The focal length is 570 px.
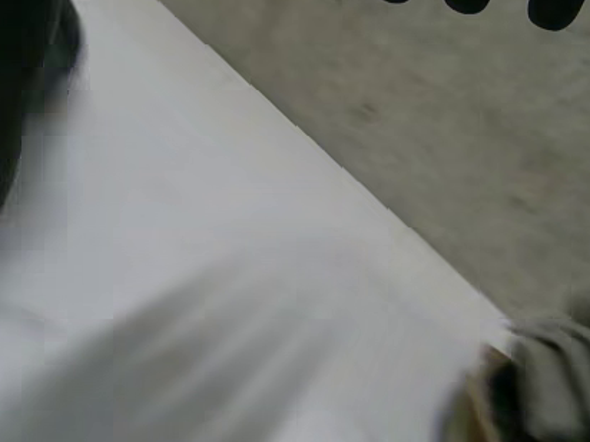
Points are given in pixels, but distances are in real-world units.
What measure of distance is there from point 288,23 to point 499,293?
1.358ft

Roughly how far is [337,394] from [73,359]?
0.160 meters

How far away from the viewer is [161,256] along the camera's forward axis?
330mm

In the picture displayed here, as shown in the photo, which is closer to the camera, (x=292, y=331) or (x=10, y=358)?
(x=10, y=358)

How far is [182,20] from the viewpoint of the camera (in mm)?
740

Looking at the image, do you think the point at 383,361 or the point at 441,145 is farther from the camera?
the point at 441,145

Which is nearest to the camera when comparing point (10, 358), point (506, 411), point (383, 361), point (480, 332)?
point (10, 358)

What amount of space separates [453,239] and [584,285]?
151mm

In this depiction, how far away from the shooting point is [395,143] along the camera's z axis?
26.53 inches

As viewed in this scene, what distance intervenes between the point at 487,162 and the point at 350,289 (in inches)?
11.14

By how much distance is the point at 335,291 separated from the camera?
0.436 m

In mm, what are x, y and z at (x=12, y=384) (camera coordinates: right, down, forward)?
(-109, 63, 218)

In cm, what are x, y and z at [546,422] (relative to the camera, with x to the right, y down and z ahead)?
(11.8, 9.5, 26.8)

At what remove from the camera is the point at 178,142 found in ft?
1.496

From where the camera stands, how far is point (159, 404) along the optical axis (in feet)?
0.835

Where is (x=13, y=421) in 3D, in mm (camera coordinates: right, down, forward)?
(-104, 74, 208)

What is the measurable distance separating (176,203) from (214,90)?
258 millimetres

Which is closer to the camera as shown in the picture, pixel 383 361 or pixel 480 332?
pixel 383 361

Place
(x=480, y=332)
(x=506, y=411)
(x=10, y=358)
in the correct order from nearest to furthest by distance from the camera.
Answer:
(x=10, y=358) < (x=506, y=411) < (x=480, y=332)

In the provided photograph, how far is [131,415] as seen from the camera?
0.791 ft

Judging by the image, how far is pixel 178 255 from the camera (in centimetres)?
34.3

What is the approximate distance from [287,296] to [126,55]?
0.971ft

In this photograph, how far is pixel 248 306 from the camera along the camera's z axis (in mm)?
349
